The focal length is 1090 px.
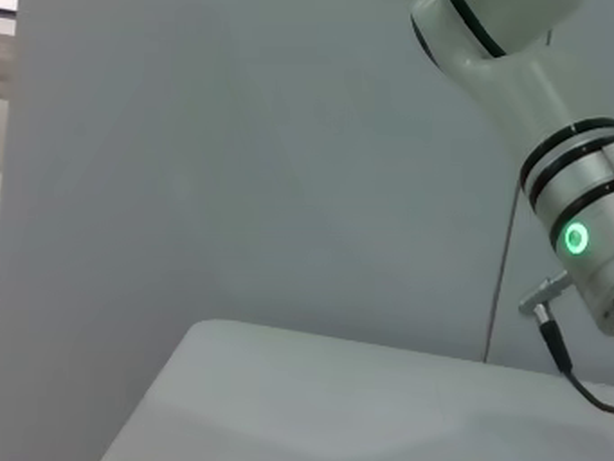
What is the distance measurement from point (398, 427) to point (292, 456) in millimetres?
83

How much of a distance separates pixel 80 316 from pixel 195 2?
24.9cm

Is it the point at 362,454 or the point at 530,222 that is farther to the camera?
the point at 530,222

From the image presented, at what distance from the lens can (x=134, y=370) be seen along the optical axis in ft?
2.74

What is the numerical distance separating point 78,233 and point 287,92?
18.6cm

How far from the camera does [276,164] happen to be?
779mm

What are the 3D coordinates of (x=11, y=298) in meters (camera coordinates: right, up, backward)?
(-0.217, -0.049, -0.832)

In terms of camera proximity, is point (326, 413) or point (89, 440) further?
point (89, 440)

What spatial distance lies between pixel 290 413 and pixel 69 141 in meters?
0.27

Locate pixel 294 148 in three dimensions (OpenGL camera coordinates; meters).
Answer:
(-0.009, 0.058, -0.775)

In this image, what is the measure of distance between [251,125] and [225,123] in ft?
0.06

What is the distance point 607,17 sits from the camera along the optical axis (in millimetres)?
728

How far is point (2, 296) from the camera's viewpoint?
83.4 centimetres

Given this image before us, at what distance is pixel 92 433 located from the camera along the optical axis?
854 millimetres

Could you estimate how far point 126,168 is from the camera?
79.2cm

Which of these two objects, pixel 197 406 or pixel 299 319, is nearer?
pixel 197 406

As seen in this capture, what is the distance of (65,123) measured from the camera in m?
0.79

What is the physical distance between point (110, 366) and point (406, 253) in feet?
0.78

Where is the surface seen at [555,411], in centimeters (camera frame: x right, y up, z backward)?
(16.4, -12.0, -72.0)

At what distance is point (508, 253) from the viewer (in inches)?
30.73

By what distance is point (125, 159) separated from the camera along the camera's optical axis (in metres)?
0.79
